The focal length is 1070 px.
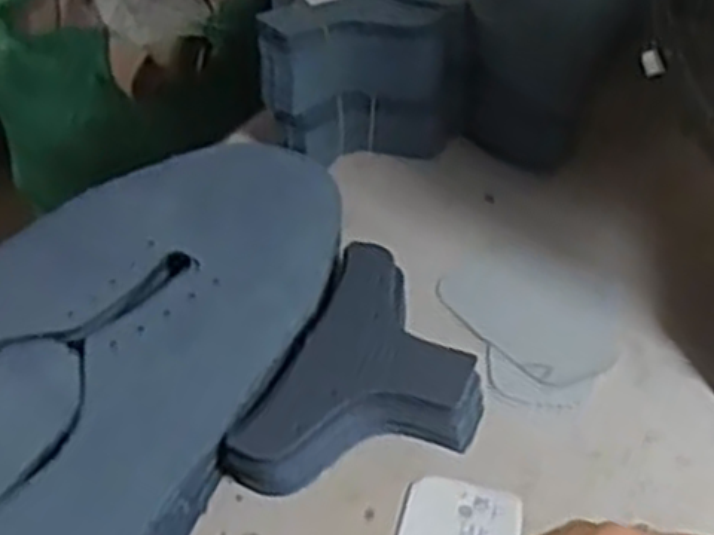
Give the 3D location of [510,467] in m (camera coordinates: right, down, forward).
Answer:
(0.072, 0.093, 0.500)

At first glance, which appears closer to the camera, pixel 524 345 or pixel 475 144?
pixel 524 345

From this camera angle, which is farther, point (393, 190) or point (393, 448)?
point (393, 190)

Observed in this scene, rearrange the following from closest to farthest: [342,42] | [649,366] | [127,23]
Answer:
[649,366] → [342,42] → [127,23]

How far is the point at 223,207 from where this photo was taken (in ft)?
1.96

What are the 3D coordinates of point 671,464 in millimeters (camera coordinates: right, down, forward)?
(147, 92, 498)

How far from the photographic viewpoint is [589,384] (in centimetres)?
53.3

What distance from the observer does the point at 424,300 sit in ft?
1.88

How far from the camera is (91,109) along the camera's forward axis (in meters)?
1.20

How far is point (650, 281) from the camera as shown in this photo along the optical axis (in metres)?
0.58

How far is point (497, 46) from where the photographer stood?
61.3 cm

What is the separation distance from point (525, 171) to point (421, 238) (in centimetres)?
8.8

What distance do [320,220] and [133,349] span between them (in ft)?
0.43

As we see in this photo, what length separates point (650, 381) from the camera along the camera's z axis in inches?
21.03

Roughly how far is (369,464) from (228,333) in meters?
0.10

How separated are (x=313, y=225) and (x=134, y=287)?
0.339ft

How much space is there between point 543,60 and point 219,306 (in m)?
0.24

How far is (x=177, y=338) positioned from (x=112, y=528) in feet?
0.35

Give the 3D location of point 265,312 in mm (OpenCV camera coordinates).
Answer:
(-46, 23, 539)

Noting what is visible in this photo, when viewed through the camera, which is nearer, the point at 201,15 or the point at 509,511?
the point at 509,511

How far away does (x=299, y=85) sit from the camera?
0.61m

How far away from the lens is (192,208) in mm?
597

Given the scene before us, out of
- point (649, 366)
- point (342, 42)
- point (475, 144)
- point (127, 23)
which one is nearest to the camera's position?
point (649, 366)
